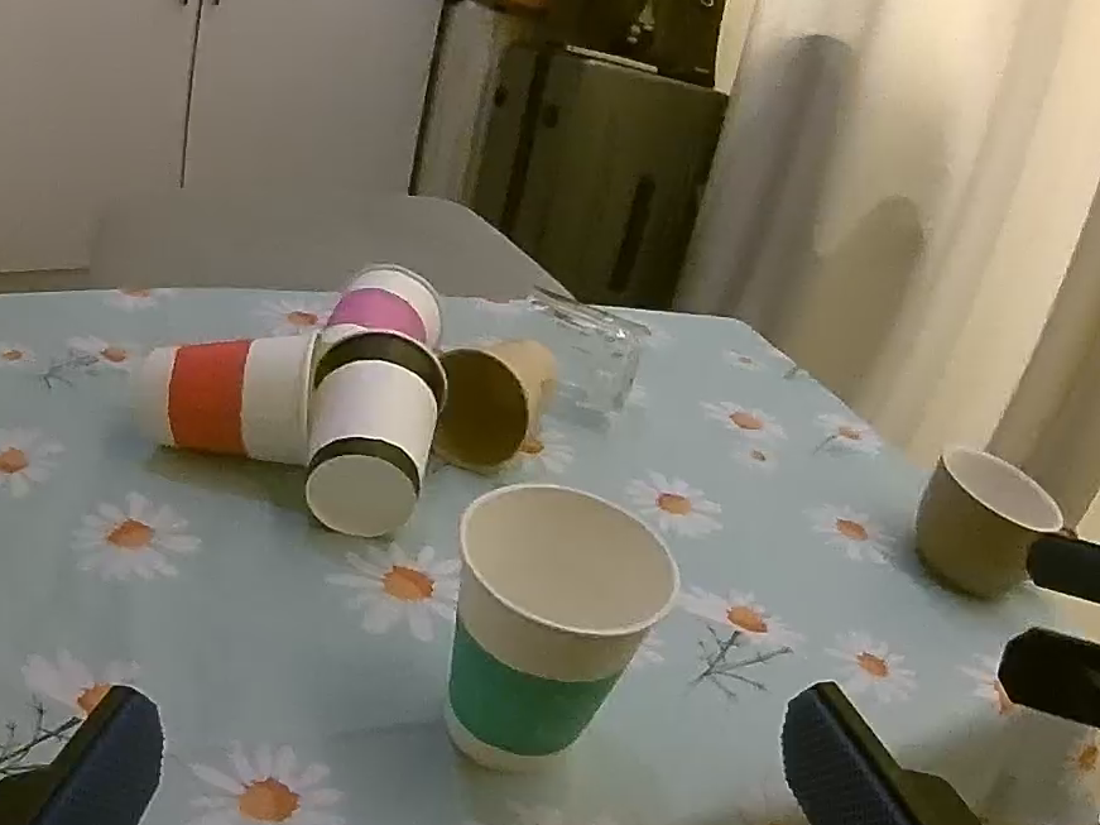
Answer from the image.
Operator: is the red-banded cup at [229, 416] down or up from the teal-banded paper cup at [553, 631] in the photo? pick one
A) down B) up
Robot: B
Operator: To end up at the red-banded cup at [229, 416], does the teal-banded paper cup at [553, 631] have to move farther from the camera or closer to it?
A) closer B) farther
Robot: B
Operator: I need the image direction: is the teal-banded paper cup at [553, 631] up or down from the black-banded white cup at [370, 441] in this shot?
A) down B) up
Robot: A
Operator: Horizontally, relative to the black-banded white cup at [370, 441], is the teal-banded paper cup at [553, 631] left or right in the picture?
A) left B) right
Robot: B
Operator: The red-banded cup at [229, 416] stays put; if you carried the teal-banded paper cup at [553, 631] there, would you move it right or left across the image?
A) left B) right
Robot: A
